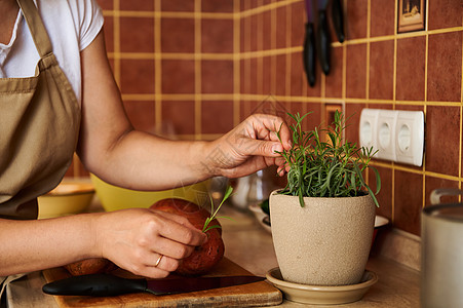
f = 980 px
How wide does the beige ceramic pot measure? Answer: 0.12 meters
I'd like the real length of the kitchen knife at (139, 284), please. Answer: 0.28 meters
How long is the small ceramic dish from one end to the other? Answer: 0.13 meters
